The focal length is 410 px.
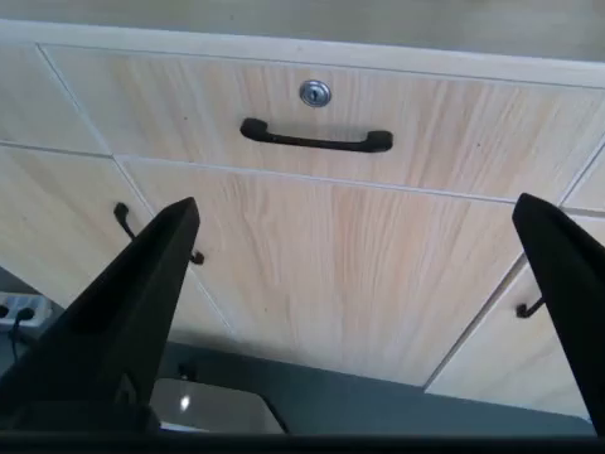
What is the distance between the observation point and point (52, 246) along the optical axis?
70.7cm

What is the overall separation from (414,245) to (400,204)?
0.255 ft

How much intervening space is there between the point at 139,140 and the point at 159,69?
0.103 metres

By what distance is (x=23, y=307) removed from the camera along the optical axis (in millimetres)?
1146

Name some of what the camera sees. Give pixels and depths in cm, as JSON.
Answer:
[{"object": "lock", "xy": [315, 92], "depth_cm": 31.8}]

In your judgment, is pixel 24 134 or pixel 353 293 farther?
pixel 353 293

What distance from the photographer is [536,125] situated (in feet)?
0.978

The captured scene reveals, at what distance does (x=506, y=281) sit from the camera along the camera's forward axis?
48.7cm

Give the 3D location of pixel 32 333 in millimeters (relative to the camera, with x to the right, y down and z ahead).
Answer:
(-706, 279, 1119)

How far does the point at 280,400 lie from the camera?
38.69 inches

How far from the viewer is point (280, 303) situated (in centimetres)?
70.6

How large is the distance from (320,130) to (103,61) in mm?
182

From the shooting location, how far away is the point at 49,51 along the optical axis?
34.3 centimetres

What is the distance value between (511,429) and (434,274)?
26.16 inches

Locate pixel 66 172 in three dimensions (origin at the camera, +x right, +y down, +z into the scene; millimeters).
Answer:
(-275, -64, 498)

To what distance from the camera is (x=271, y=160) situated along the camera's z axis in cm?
39.6

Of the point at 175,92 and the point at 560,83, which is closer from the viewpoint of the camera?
the point at 560,83

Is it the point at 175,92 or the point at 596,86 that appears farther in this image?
the point at 175,92
